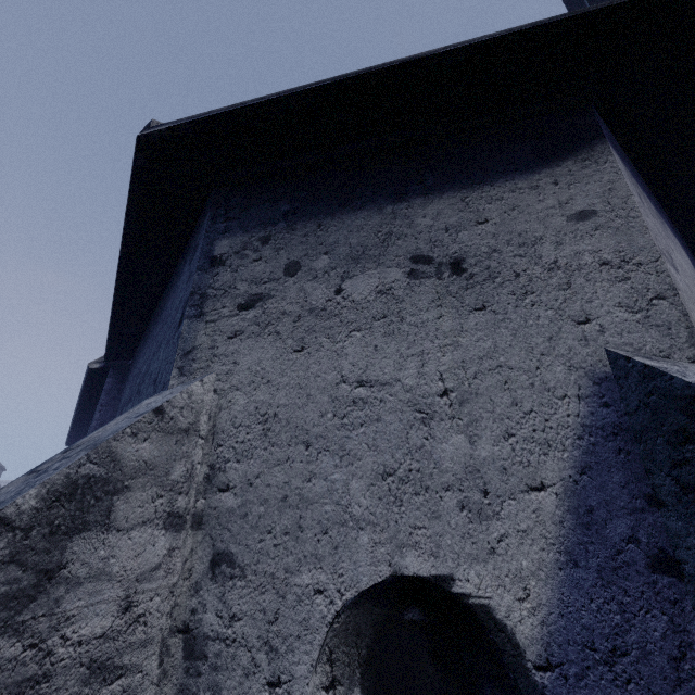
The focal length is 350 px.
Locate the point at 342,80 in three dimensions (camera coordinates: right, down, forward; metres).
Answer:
(-0.04, -1.92, 2.50)

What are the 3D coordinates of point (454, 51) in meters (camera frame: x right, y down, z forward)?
(0.72, -2.00, 2.35)

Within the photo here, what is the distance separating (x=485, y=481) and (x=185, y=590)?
5.88 feet

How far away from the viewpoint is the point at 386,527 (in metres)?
1.86

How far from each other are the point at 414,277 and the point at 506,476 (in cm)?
138

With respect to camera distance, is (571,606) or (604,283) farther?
(604,283)

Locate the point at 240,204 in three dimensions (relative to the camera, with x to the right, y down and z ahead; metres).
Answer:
(-1.01, -1.34, 3.27)

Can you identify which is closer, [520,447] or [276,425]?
[520,447]

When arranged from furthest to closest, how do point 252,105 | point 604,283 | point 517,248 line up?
point 252,105, point 517,248, point 604,283

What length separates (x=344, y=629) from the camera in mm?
1824

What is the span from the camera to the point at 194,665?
1.81 meters

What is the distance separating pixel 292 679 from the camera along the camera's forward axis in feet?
5.54

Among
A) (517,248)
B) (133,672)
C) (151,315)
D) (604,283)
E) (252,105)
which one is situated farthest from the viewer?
(151,315)

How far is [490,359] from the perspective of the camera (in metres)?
2.09

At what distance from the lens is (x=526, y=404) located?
194 centimetres

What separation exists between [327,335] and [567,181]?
2.03 m

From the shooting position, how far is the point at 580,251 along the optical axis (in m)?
2.24

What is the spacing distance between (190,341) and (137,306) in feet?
11.8

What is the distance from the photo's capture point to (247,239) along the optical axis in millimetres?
3051

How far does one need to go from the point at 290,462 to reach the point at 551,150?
2.94 m

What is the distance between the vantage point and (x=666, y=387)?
163 centimetres

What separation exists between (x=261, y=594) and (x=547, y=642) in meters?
1.39

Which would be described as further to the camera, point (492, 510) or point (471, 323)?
point (471, 323)
